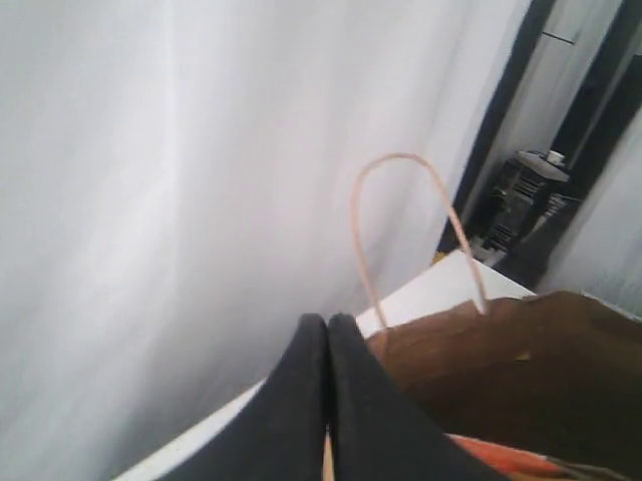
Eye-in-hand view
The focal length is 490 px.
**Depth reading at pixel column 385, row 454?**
Pixel column 385, row 454 sits about 6.4 cm away.

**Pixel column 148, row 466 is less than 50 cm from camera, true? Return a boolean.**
True

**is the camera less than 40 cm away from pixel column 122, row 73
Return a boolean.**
True

